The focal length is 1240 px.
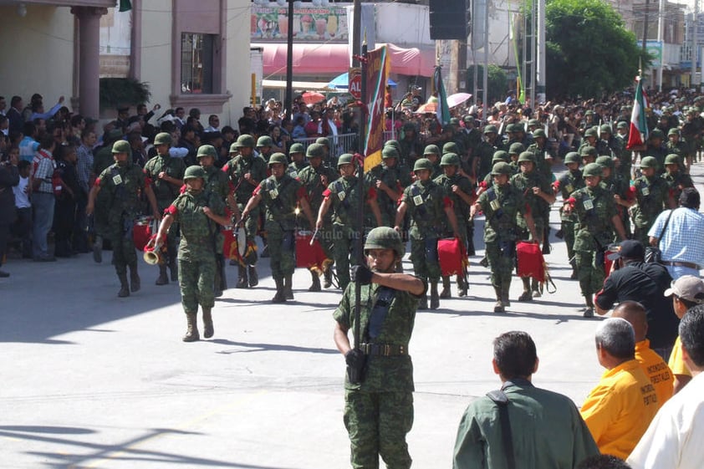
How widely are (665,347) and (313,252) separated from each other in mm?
7318

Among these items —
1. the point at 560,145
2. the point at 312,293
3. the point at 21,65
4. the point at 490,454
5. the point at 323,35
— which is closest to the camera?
the point at 490,454

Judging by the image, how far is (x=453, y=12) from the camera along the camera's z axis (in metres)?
29.5

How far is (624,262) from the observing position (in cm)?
913

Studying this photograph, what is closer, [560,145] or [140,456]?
[140,456]

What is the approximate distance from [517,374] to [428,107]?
27.5m

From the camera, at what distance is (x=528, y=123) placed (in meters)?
27.6

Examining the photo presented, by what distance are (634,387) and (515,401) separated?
935 mm

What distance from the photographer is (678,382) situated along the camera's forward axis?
6.77 m

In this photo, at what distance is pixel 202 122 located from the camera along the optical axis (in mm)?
28938

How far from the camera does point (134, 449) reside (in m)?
8.80

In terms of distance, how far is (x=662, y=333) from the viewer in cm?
845

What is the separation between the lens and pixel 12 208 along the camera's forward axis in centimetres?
1602

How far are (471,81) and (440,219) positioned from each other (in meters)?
38.7

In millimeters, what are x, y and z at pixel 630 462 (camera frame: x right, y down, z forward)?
(949, 779, 4238)

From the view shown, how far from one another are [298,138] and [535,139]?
656 centimetres

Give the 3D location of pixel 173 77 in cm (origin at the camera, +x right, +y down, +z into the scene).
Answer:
(-401, -353, 2791)

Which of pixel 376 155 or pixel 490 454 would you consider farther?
pixel 376 155

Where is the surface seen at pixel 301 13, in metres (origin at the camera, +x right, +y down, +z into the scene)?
(-2.10, -9.16, 51.53)

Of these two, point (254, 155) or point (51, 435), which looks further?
point (254, 155)

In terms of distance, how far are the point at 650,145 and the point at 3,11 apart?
12.3 meters

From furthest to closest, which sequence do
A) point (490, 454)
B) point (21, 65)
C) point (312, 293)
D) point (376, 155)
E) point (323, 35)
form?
point (323, 35) → point (21, 65) → point (312, 293) → point (376, 155) → point (490, 454)

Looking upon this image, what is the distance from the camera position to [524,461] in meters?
5.12
